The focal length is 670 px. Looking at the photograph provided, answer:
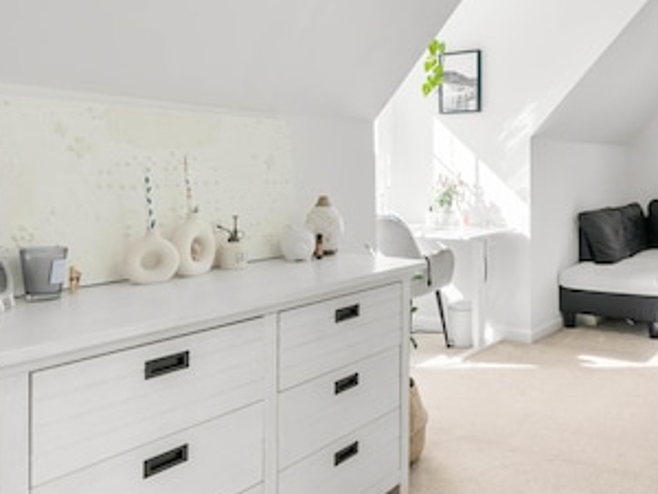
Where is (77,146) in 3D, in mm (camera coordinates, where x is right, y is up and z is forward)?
(-685, 294, 2032)

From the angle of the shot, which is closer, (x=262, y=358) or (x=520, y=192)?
(x=262, y=358)

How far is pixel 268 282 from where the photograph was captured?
6.72ft

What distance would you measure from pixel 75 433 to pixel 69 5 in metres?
1.04

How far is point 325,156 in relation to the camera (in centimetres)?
283

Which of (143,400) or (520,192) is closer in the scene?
(143,400)

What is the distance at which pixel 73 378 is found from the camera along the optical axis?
58.1 inches

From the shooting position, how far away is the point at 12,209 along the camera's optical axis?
6.26 ft

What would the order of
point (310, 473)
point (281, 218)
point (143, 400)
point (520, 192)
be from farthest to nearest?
point (520, 192) > point (281, 218) > point (310, 473) > point (143, 400)

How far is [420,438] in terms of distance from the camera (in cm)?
261

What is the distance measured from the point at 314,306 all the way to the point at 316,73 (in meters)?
0.99

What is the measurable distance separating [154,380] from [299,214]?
122 centimetres

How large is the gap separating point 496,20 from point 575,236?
1706 mm

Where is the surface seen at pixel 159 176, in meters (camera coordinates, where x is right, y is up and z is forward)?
(-0.51, 0.23, 2.23)

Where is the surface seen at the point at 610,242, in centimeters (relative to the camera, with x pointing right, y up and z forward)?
(210, 2, 471)

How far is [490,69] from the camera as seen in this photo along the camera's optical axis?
4.37m

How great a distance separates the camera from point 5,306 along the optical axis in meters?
1.71

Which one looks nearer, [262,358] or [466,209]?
[262,358]

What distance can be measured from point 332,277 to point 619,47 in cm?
293

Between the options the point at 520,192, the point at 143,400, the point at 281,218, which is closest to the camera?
the point at 143,400

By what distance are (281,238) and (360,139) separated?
697 mm

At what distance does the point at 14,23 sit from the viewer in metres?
1.78

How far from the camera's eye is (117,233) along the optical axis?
2133 millimetres
